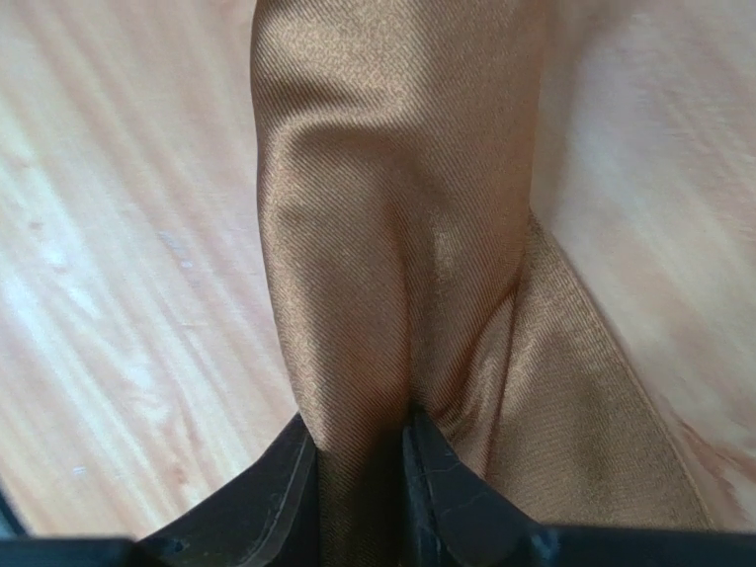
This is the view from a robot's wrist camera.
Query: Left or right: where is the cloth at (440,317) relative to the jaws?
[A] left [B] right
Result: B
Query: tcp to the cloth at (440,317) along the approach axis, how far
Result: 0.9 centimetres
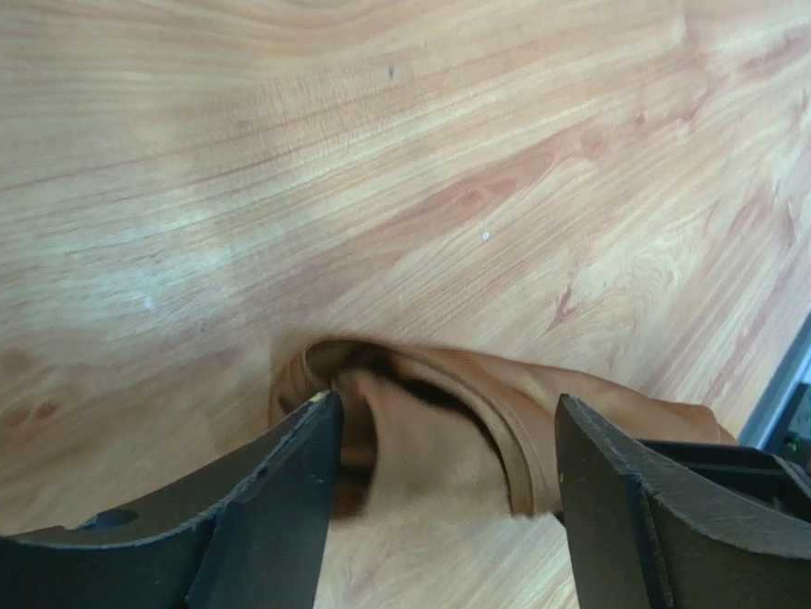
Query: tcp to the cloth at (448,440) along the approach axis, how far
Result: 0.7 centimetres
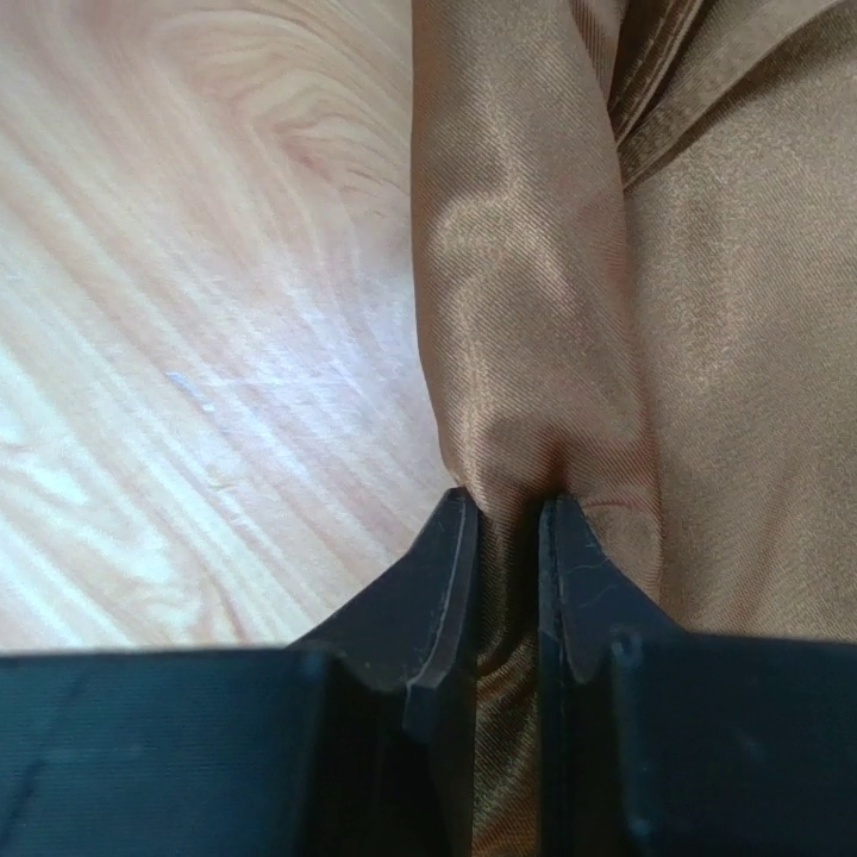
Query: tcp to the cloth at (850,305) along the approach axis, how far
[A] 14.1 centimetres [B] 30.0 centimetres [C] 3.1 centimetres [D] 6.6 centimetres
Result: C
